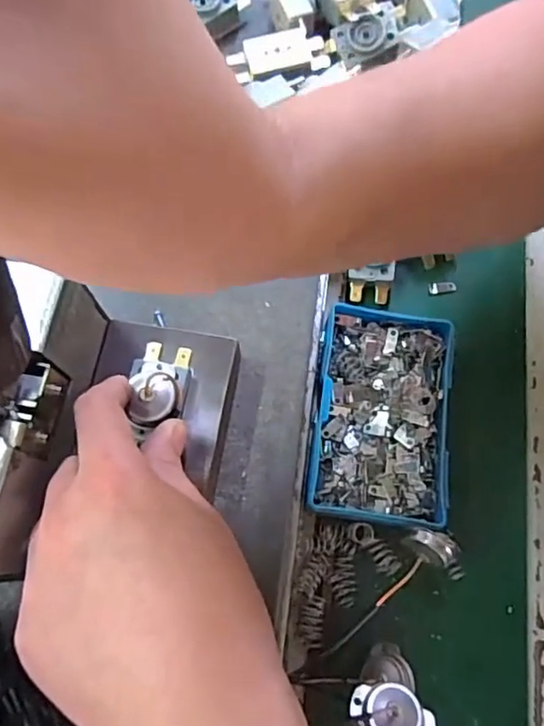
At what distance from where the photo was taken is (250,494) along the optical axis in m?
0.286

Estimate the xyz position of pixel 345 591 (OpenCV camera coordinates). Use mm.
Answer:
(37, 116, 292)

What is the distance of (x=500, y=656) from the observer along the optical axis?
28.9cm

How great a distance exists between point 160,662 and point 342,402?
0.614 feet

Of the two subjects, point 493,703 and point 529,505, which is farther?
point 529,505

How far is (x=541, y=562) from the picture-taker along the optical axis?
0.989 feet

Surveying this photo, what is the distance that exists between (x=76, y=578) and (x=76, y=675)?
2.7 centimetres

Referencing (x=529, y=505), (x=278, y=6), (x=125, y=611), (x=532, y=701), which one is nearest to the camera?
(x=125, y=611)

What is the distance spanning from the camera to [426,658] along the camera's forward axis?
0.290m

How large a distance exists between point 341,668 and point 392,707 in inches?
1.64

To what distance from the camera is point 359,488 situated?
1.004ft

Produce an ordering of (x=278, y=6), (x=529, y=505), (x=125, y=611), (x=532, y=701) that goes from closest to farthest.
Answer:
(x=125, y=611) < (x=532, y=701) < (x=529, y=505) < (x=278, y=6)

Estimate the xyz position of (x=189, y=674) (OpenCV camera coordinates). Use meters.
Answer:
(-0.023, 0.086, 0.158)

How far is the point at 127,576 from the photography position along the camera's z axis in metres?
0.175

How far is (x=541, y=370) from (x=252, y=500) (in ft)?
0.614

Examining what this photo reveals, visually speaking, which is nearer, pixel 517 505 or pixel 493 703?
pixel 493 703

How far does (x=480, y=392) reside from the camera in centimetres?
33.8

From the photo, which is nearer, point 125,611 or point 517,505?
point 125,611

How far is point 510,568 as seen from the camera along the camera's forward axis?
30.7 cm

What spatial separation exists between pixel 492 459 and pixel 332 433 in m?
0.097

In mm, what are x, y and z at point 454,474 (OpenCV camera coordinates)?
(105, 64, 331)

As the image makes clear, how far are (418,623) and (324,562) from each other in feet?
0.194

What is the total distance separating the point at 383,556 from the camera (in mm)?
297
